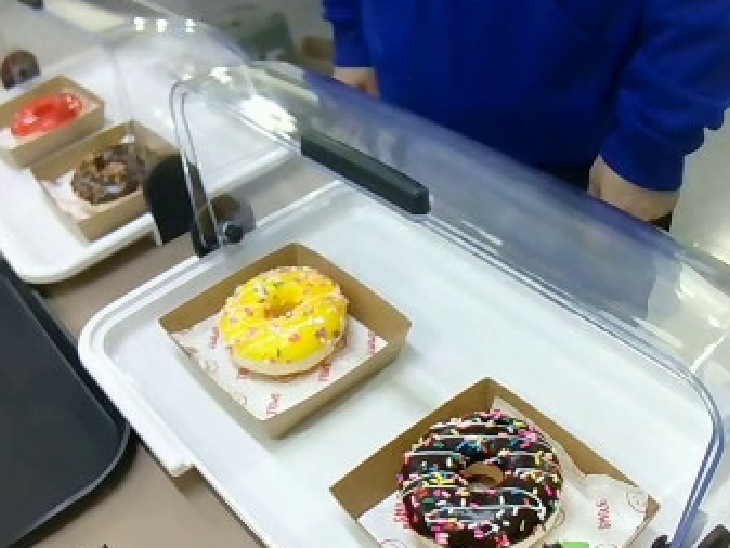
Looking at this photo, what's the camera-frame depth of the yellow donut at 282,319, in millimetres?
It's 548 millimetres away.

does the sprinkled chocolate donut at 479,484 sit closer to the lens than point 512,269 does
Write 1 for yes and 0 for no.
0

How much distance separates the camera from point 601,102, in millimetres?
683 millimetres from the camera.

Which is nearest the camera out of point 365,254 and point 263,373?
Point 263,373.

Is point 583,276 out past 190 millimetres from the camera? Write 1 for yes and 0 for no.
1

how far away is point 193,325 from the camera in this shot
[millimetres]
Point 193,325 sits about 589 millimetres away.

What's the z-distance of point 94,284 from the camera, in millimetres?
Close to 666 millimetres.

